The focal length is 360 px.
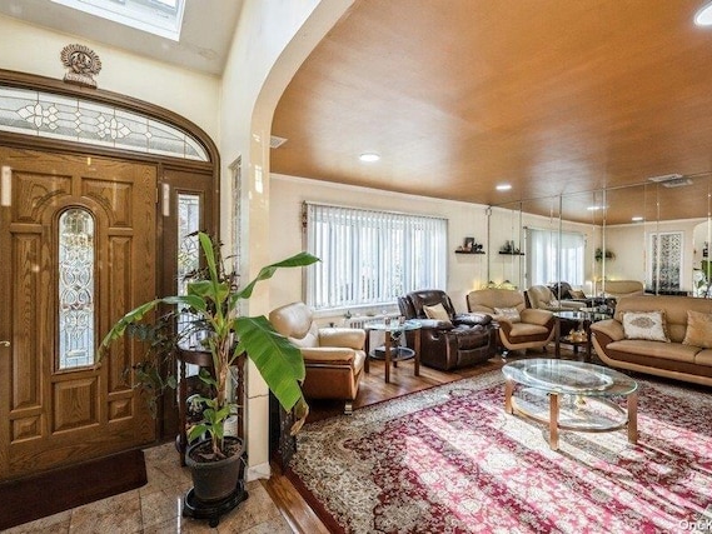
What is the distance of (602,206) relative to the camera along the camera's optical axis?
554 cm

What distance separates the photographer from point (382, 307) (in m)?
5.27

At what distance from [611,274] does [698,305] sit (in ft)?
7.99

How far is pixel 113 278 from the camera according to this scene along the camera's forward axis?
8.59 ft

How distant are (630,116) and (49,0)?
3.73 m

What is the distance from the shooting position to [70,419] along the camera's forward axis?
2.52m

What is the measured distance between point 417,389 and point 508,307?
8.73 ft

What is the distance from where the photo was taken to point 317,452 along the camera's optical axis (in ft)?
8.58

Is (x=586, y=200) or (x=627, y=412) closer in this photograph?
(x=627, y=412)

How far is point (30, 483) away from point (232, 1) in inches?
127

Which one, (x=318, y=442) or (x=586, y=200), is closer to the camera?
(x=318, y=442)

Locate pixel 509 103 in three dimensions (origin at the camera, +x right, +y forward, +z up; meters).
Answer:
(1.01, 2.33, 1.07)

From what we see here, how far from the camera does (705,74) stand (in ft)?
6.17

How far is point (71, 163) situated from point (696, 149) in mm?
5026

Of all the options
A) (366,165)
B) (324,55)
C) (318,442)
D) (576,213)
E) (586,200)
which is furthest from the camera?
(576,213)

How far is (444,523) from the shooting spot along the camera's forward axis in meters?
1.90

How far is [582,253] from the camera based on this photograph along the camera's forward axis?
6.92 meters

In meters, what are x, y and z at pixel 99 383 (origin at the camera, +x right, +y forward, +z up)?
(-1.77, 2.59, -0.80)

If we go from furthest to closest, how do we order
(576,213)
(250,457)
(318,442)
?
(576,213)
(318,442)
(250,457)

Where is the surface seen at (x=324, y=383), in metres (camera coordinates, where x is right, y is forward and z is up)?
(-0.27, 3.23, -1.03)

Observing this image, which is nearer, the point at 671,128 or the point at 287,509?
the point at 287,509

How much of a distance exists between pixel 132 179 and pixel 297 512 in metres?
2.44

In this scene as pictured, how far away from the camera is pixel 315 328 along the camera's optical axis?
428 cm
